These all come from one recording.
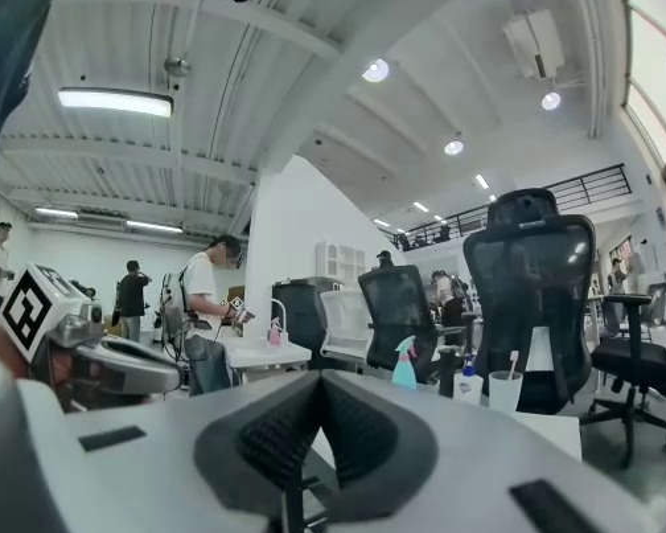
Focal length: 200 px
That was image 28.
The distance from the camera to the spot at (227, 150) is 2.14 m.
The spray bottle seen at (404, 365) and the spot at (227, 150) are 2.82 m apart.
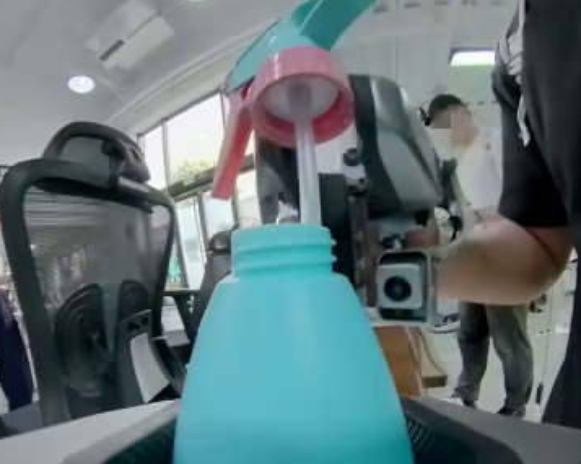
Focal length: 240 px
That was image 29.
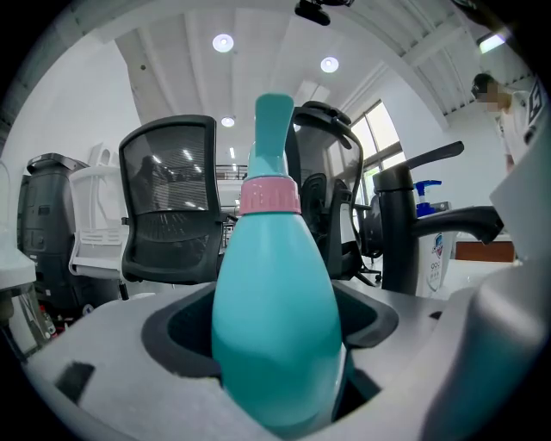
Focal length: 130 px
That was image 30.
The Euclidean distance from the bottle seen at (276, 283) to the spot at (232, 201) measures 5.85 m.
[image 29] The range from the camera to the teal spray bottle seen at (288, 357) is 0.07 m.
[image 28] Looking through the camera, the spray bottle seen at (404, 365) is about 0.57 m away.
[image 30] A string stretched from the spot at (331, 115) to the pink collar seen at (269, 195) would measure 0.67 m.
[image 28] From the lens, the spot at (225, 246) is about 1.28 m away.
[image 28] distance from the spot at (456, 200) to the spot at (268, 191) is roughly 5.71 m
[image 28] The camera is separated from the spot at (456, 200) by 5.50 m.
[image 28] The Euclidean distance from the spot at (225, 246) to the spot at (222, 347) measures 0.69 m.
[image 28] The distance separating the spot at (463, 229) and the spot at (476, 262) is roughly 5.86 m.
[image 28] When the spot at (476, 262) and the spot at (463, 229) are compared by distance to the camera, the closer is the spot at (476, 262).
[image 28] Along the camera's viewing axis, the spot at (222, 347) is 1.17 m out.
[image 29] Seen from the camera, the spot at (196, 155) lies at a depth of 5.04 m.
